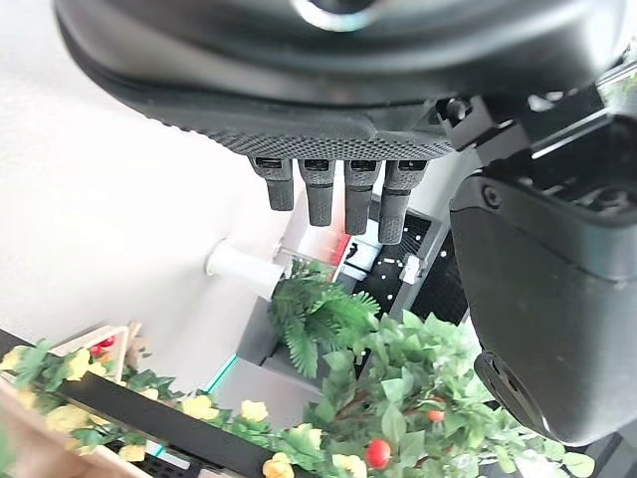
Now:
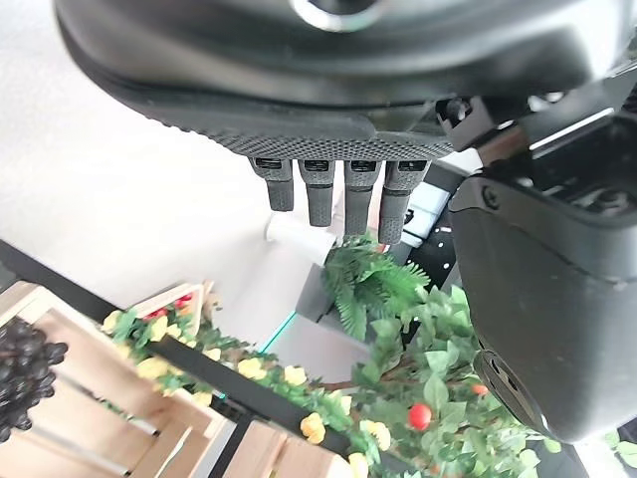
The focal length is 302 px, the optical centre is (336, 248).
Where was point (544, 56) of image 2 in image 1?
on the gripper
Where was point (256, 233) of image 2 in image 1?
[195, 266]
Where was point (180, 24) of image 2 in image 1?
on the gripper
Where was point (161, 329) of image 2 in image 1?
[82, 365]
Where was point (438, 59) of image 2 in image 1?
on the gripper
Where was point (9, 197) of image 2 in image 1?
out of view
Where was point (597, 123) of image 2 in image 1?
on the gripper
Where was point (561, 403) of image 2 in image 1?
on the gripper
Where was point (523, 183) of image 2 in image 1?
on the gripper
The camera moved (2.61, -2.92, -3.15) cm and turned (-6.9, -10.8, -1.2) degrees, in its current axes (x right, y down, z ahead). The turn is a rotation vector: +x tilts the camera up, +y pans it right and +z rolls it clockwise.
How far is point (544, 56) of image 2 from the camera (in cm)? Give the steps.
Match in image 1: it moves with the camera, so can't triangulate
Depth by eye ≈ 4.6 cm
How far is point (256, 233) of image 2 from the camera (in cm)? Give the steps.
Match in image 1: (195, 266)
Lens distortion: small
Without the rotation = (195, 266) rotated by (6.9, 10.8, 1.2) degrees = (259, 227)
Shift in y = 227 - 233 = -6 px, too small to triangulate
Depth by eye ≈ 180.2 cm
